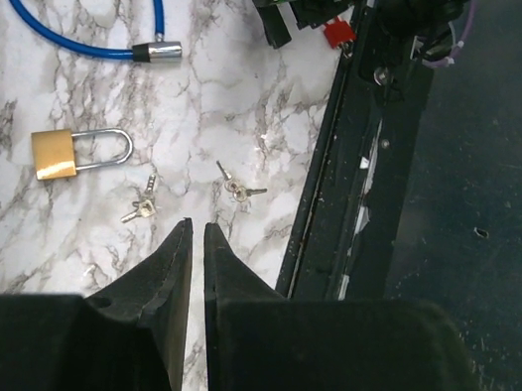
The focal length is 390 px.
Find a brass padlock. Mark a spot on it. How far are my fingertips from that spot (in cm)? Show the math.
Where the fingertips would meet: at (198, 232), depth ≈ 14.9 cm
Brass padlock: at (52, 146), depth ≈ 45.2 cm
Forward = object depth - fingertip depth = 45.2 - 14.9 = 30.3 cm
Right of the fingertips ≈ -18.4 cm
Down from the fingertips ≈ -6.2 cm
Straight-line distance = sqrt(forward^2 + right^2 + down^2) = sqrt(30.3^2 + (-18.4)^2 + (-6.2)^2) = 36.0 cm
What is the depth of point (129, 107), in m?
0.487
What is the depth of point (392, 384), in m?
0.030
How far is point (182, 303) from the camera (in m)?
0.110
